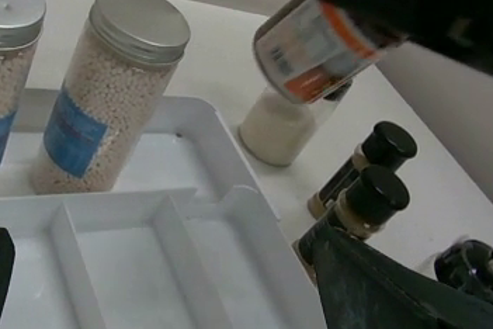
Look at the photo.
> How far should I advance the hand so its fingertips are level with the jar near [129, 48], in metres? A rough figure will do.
0.16 metres.
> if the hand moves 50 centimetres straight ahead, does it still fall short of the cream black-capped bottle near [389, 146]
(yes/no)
no
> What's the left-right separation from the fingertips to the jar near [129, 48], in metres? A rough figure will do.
0.02 metres left.
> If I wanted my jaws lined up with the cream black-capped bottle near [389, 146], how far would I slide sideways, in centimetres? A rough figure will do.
Maybe 18 centimetres right.
